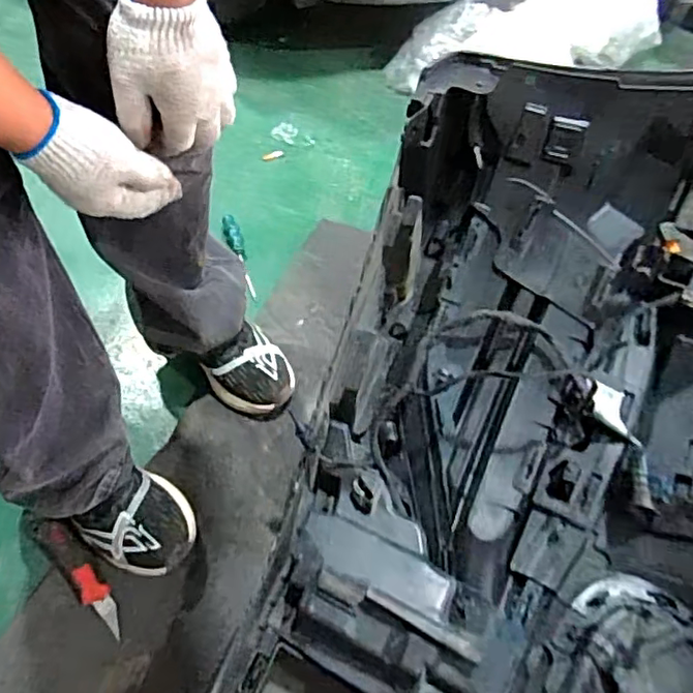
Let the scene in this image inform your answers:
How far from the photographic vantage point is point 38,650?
684mm

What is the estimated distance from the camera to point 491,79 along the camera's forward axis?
64.9 cm

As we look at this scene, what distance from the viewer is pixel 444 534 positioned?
66.8 centimetres

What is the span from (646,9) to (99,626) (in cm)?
147.9

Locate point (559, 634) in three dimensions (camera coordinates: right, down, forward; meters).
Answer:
(0.188, 0.262, 0.658)

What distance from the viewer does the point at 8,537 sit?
0.741 metres

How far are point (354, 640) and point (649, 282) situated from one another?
1.520ft

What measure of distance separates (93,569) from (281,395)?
307mm

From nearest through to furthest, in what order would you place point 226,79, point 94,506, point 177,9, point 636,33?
1. point 177,9
2. point 226,79
3. point 94,506
4. point 636,33

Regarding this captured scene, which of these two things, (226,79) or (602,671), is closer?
(226,79)

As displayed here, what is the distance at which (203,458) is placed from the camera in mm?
813

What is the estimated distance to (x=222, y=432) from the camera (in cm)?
84.2

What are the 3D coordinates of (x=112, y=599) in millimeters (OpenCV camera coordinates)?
(-270, 285, 707)

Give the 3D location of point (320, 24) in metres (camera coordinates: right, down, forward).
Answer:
(-0.059, -0.727, 1.316)

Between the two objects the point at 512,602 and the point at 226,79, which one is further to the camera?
the point at 512,602

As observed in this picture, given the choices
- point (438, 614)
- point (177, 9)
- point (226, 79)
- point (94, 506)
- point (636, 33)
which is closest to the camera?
point (177, 9)

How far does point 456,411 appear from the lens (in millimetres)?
704

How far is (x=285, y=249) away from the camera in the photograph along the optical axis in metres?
1.010

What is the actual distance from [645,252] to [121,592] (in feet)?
2.246

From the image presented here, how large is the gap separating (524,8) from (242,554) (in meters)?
1.179

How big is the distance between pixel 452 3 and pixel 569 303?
0.870 m

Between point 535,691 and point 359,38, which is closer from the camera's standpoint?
point 535,691

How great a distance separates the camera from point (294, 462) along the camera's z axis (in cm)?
82.9
